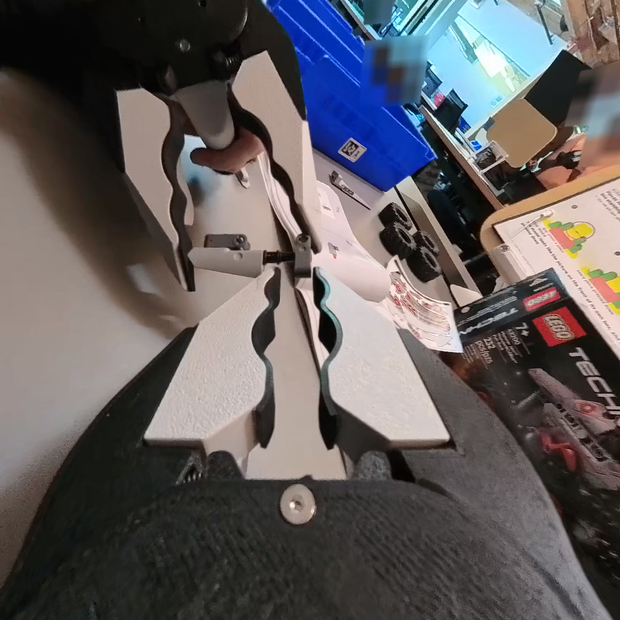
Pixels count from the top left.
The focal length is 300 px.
Range to point 512,26 (centimetres)? Tell me briefly. Answer: Close to 486.3 centimeters.
Where along the depth axis is point 435,401, counting from the camera (centimetres)? Tell me briefly. Answer: About 7.4 centimeters from the camera.
What depth does the camera see point 280,140 at (centimetres)? Tell me briefly. Answer: Maybe 14.3 centimeters.
More than 400 centimeters between the camera and point 521,138? Return a boolean. Answer: False
How distant is point 435,401 from point 299,39 (centimetres)? Tell me briefly. Answer: They're about 62.2 centimeters apart.
Going by depth from the camera, is point 401,212 the nearer one relative to point 131,38? Return a boolean. Answer: False
Give me the depth of point 299,39. Measure in centimetres. Tell me briefly. Answer: Point 299,39 sits about 47.5 centimeters away.
Compute the norm of the vector from point 512,26 to point 401,212. Measure in centimetres. Tell me briefly. Answer: Roughly 705.1 centimeters in a straight line.
